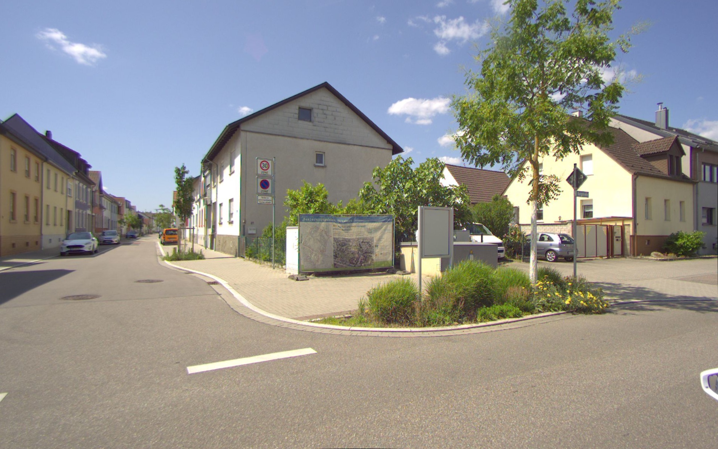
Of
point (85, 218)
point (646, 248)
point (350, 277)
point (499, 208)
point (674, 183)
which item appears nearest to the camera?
point (350, 277)

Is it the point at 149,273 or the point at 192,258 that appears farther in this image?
the point at 192,258

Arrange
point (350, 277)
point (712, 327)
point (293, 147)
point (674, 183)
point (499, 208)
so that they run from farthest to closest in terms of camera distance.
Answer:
point (674, 183)
point (293, 147)
point (499, 208)
point (350, 277)
point (712, 327)

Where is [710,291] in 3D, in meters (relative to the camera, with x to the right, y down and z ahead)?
(9.75, 1.73, 10.29)

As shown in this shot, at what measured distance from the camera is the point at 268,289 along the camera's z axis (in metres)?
9.68

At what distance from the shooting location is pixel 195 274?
13039mm

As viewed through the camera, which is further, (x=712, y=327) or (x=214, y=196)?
(x=214, y=196)

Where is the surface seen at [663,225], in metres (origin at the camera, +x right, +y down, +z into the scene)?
(20.98, -0.15, 25.55)

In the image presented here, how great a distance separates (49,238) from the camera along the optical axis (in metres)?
31.1

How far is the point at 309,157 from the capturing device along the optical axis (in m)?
22.8

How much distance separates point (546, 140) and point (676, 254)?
751 inches

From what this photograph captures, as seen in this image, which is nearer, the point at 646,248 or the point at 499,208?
the point at 499,208

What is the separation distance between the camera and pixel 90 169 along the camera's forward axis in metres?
54.3

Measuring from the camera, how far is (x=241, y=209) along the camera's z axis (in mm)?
20925

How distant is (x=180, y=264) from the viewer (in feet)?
53.8

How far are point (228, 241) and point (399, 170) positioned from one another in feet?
40.1

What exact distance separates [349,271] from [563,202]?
20825mm

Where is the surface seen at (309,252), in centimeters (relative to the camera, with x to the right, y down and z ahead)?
(-167, 75, 1168)

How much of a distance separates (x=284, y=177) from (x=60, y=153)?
105 ft

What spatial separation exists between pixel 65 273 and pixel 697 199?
1547 inches

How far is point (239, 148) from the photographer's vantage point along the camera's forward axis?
820 inches

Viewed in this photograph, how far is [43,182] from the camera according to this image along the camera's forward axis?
2922 centimetres

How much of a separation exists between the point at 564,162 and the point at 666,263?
1092 centimetres
